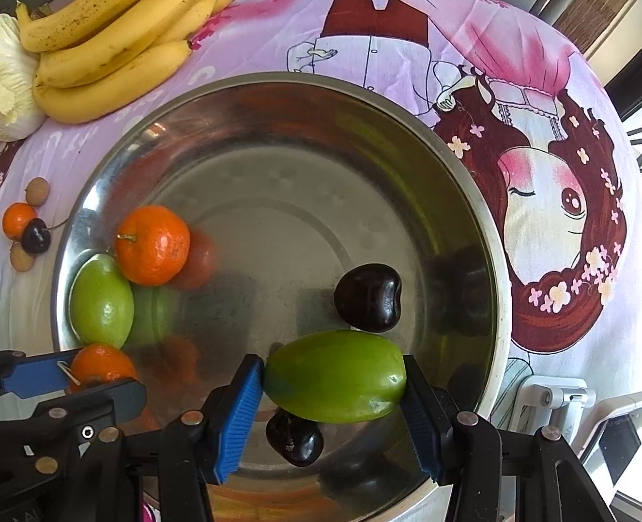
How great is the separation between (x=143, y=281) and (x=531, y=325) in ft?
0.654

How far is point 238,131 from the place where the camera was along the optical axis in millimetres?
150

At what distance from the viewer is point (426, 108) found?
0.154 meters

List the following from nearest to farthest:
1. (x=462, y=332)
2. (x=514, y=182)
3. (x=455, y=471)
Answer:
(x=455, y=471) < (x=462, y=332) < (x=514, y=182)

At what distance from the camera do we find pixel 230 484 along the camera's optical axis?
12.0 cm

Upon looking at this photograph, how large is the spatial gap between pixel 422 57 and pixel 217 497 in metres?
0.299

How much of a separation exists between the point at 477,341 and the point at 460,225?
5.0 centimetres

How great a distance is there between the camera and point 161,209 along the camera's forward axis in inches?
5.08

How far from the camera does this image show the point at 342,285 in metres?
0.129

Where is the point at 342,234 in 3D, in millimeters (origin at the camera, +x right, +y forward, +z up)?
(10, 146, 13)

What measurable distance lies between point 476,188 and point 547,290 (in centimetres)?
7.7

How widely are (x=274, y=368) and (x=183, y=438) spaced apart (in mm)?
46

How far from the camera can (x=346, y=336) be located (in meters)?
0.105

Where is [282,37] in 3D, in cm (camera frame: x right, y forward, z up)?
(-2.9, 17.6, 16.8)

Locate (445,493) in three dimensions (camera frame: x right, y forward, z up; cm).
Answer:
(6.8, 11.5, -12.6)

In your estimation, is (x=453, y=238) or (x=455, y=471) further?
(x=453, y=238)

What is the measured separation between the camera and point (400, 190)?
13.9 cm

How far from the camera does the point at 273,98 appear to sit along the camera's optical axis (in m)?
0.135

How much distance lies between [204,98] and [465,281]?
157mm

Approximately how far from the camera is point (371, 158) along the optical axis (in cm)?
14.1

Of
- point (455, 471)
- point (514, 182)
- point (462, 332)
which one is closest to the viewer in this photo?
point (455, 471)

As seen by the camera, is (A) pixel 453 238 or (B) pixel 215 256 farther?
(B) pixel 215 256

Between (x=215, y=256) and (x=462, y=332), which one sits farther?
(x=215, y=256)
